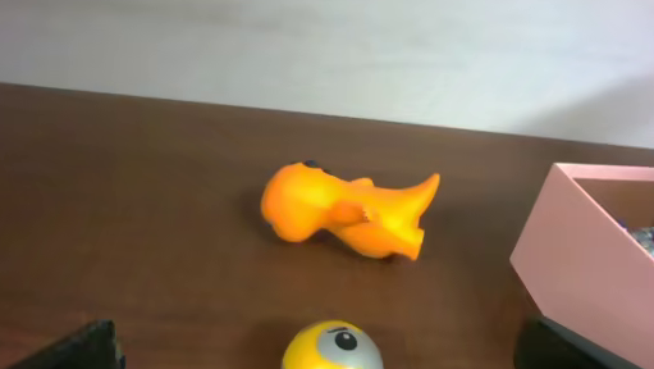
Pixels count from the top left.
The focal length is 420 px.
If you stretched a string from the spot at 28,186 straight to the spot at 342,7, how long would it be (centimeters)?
41.5
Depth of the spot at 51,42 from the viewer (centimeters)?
58.0
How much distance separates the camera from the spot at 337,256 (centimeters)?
36.2
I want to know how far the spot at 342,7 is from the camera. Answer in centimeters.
54.3
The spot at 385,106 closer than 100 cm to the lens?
yes
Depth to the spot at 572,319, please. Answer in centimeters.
29.6
